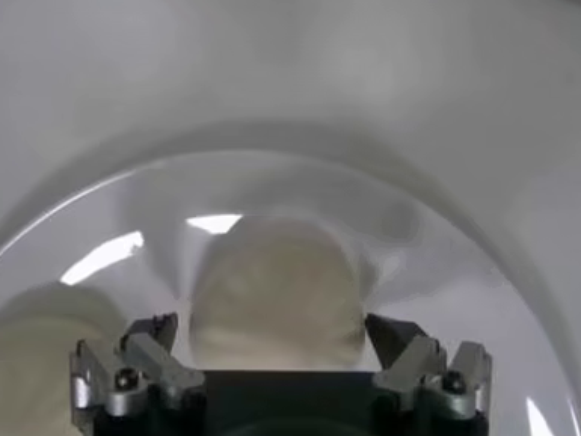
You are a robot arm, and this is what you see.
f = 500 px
the depth at the point at (186, 252) in centimeters? Number only. Answer: 23.8
the depth at the point at (79, 329) in centimeters? Number only. Answer: 21.5
the depth at the point at (349, 142) in centimeters? Number only. Answer: 25.8
the depth at the point at (133, 278) in centimeters? Number only. Answer: 23.6
the depth at the point at (32, 393) in centimeters? Number only. Answer: 18.8
the depth at the point at (423, 246) in centimeters? Number only. Answer: 23.5
